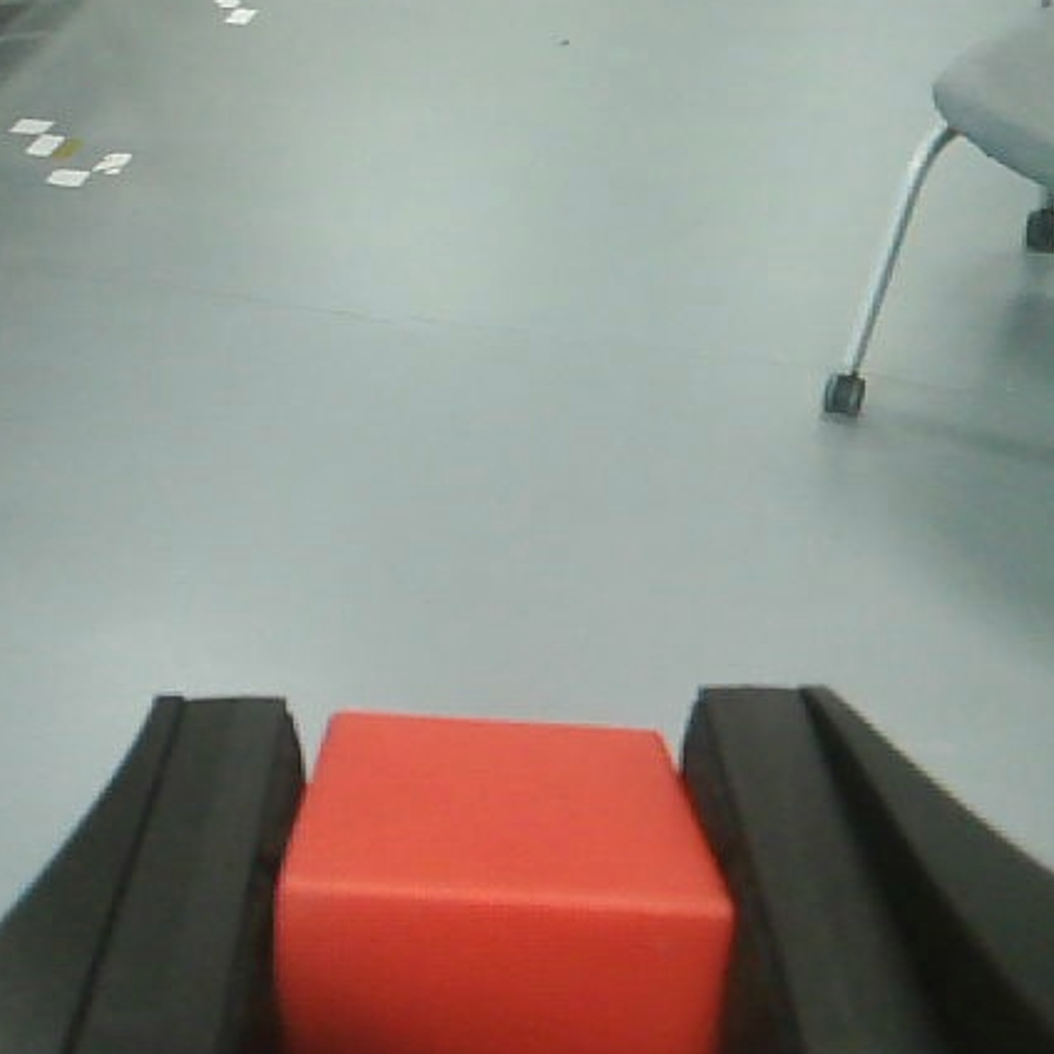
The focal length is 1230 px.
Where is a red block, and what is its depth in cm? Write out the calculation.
Location: (508, 908)
Opposite edges: (279, 897), (727, 897)
Size in the image = 727 - 279 = 448 px
Real size ≈ 3.5 cm
Distance = focal length × real size / size in the image = 1230 × 3.5 / 448 = 9.6 cm
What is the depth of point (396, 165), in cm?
201.6
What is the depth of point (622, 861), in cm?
10.1
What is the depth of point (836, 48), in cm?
220.9
